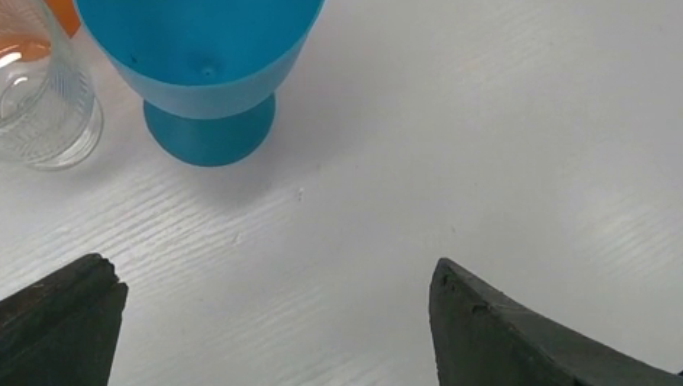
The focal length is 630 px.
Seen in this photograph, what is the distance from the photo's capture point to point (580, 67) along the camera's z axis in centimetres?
40.2

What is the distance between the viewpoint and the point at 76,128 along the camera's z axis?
281mm

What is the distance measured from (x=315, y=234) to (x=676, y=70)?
0.833ft

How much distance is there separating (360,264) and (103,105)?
0.171 metres

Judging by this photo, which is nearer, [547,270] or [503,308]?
[503,308]

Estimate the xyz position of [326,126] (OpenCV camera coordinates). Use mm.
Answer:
(-9, -38, 367)

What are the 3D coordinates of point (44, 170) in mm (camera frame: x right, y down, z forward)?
(-164, -12, 334)

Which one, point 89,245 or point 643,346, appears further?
point 643,346

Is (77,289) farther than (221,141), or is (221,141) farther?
(221,141)

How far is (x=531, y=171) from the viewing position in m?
0.386

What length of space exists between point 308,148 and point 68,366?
259 mm

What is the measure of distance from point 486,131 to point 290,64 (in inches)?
7.87

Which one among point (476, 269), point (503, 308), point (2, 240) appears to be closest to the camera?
point (503, 308)

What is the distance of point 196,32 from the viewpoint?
0.948ft

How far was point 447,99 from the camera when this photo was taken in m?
0.383

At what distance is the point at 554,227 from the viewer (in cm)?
38.3

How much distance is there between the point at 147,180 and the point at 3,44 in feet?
0.329

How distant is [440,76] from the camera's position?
1.262 ft

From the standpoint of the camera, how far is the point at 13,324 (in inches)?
3.75

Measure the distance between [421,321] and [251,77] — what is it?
0.210m

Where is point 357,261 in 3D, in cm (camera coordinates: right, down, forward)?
(0.8, 3.9, 35.9)

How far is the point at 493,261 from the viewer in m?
0.373

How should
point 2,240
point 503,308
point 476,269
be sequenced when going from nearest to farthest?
point 503,308
point 2,240
point 476,269
